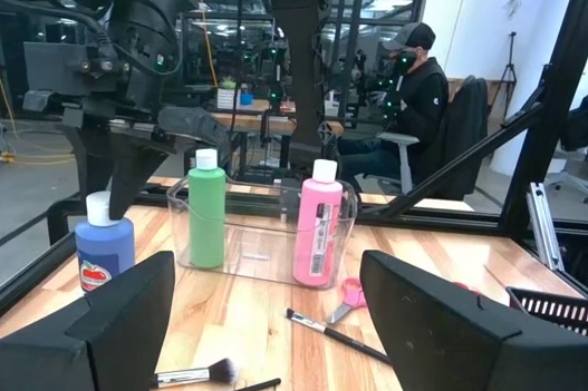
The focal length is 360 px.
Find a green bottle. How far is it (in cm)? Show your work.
Position in the image: (208, 176)
Edges: (191, 208), (224, 208)
Size in pixels = 224 - 191 = 33 px
Physical size ~ 4.5 cm
Distance from the camera = focal length * physical size / size in pixels = 360 * 4.5 / 33 = 49.1 cm
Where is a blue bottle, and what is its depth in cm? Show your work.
Position in the image: (103, 234)
Edges: (76, 242), (132, 237)
Size in pixels = sqrt((132 - 76)**2 + (242 - 237)**2) = 56 px
Physical size ~ 4.8 cm
Distance from the camera = focal length * physical size / size in pixels = 360 * 4.8 / 56 = 30.9 cm
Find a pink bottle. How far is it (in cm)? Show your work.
Position in the image: (321, 191)
Edges: (311, 286), (325, 161)
Size in pixels = sqrt((325 - 311)**2 + (286 - 161)**2) = 126 px
Physical size ~ 16.6 cm
Distance from the camera = focal length * physical size / size in pixels = 360 * 16.6 / 126 = 47.4 cm
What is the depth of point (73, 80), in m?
0.249
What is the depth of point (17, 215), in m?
2.553
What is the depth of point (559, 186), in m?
3.528
